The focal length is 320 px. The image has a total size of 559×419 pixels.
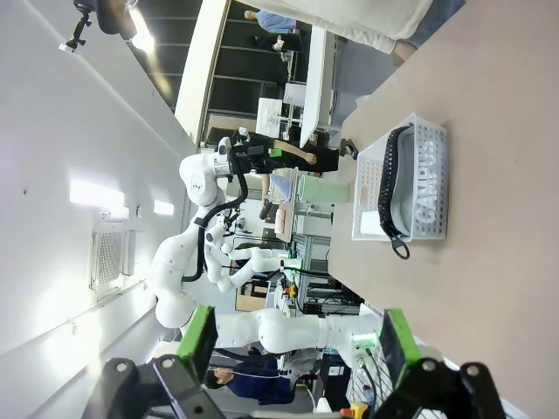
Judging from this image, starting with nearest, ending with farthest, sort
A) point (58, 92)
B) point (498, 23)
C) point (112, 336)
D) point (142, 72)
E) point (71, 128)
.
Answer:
point (498, 23), point (58, 92), point (71, 128), point (112, 336), point (142, 72)

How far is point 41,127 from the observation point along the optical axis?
245.6cm

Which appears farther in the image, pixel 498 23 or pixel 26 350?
pixel 26 350

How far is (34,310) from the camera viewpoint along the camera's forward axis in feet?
7.628

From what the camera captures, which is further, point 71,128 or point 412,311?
point 71,128

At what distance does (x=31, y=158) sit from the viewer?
235.3 centimetres

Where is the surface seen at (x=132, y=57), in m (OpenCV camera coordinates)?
(-2.202, -2.510, 4.149)

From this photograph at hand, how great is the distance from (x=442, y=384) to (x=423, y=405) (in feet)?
0.035

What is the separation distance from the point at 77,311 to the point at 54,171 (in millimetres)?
1569

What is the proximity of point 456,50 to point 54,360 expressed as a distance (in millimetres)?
3684

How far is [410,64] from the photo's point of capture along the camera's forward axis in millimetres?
704

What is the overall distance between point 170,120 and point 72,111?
9.854 ft

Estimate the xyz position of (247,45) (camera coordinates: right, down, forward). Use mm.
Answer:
(-521, -3332, 5487)

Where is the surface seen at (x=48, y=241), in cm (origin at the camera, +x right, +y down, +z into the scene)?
(-228.0, 22.1, 264.6)

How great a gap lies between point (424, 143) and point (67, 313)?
3625 millimetres

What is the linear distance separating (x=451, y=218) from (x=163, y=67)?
19.775 feet

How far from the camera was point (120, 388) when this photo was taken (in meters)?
0.080

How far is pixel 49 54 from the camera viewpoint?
92.75 inches

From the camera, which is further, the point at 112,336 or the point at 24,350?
the point at 112,336

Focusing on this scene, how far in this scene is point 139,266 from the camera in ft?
15.341

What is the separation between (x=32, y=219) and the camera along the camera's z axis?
241.5 centimetres

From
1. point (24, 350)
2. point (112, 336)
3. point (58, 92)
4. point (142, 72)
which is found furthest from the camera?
point (142, 72)

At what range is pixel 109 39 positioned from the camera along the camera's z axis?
3.438 m
